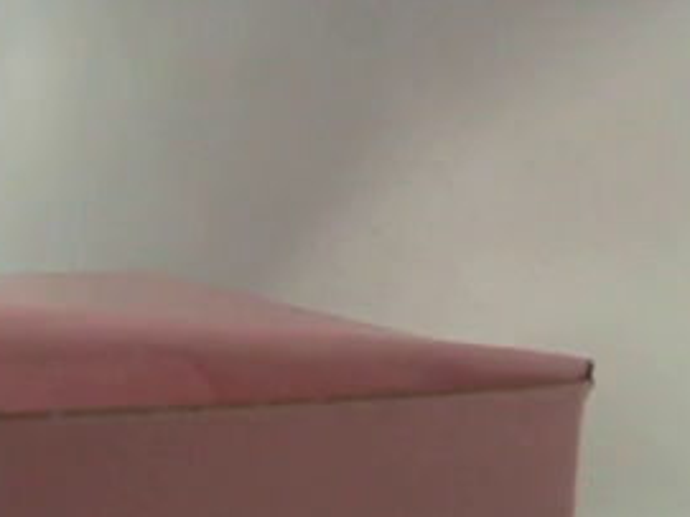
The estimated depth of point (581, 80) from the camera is 7 in.
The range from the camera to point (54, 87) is 11 in.
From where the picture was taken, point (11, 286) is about 13 in away.
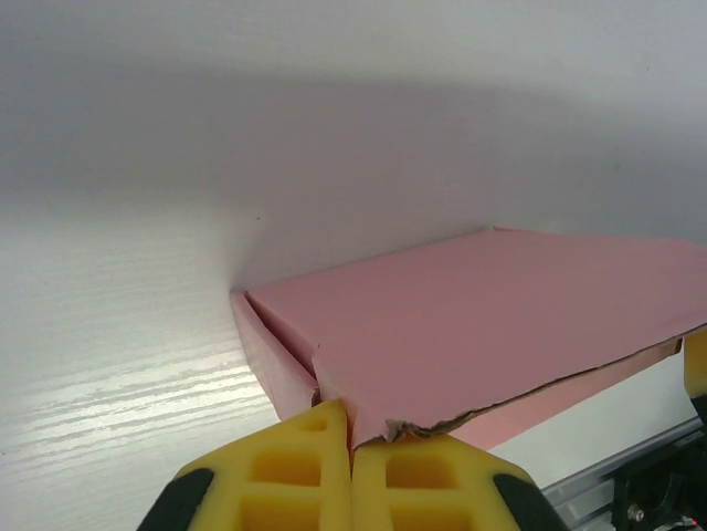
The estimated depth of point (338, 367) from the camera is 4 in.
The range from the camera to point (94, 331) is 7 in.
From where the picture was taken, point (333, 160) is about 8 in away.
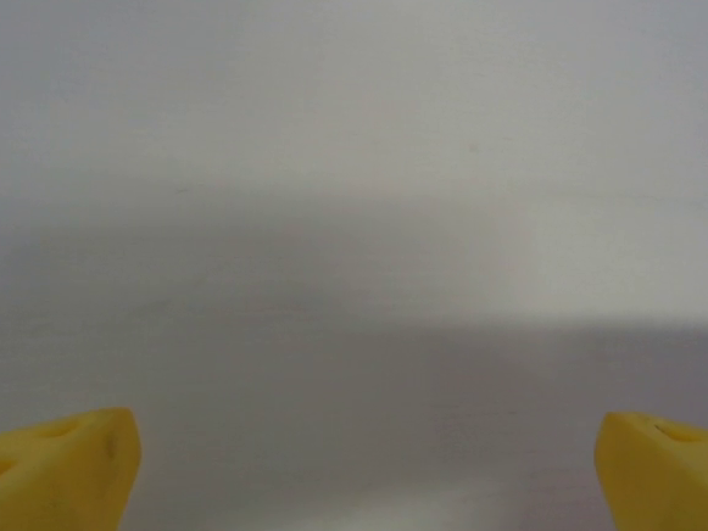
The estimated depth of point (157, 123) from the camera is 6 in.
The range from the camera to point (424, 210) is 6 in.
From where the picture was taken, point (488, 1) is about 8 in away.
